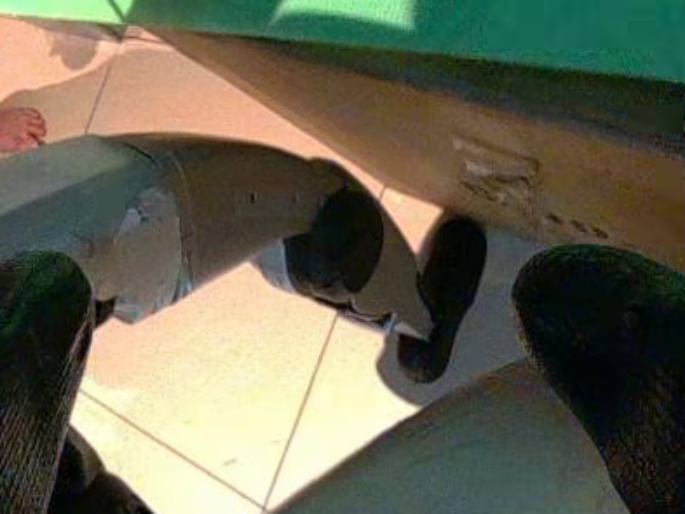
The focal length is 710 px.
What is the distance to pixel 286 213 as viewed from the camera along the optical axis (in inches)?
16.55

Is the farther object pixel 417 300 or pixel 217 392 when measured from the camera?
pixel 217 392

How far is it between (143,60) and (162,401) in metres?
0.509

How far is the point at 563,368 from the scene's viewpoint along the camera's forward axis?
9.5cm

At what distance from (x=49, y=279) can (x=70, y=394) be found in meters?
0.015

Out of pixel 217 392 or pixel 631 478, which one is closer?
pixel 631 478

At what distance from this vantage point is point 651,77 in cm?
24.6

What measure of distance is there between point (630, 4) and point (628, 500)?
0.208 m

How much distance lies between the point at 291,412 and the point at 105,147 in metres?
0.546

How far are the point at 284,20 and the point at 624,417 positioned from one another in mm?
271

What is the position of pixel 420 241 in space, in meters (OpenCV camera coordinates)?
(0.081, -0.017, 0.752)

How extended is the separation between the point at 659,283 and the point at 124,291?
0.262m

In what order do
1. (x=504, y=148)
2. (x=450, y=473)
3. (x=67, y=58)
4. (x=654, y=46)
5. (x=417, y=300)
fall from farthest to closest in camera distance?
(x=67, y=58) → (x=417, y=300) → (x=504, y=148) → (x=654, y=46) → (x=450, y=473)

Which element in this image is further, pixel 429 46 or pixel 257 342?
pixel 257 342

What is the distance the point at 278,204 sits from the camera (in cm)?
40.9

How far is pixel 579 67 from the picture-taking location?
0.837 ft

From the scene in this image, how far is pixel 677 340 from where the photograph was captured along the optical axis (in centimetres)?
7.8

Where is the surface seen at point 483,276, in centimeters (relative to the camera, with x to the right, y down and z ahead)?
(13.8, 1.9, 71.8)

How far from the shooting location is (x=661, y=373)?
0.257ft

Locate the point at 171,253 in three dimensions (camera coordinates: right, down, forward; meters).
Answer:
(-0.081, -0.002, 0.330)

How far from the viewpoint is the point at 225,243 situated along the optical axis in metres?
0.369

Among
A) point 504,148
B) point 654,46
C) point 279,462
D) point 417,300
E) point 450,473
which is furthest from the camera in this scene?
point 279,462

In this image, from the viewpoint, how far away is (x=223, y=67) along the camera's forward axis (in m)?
0.440
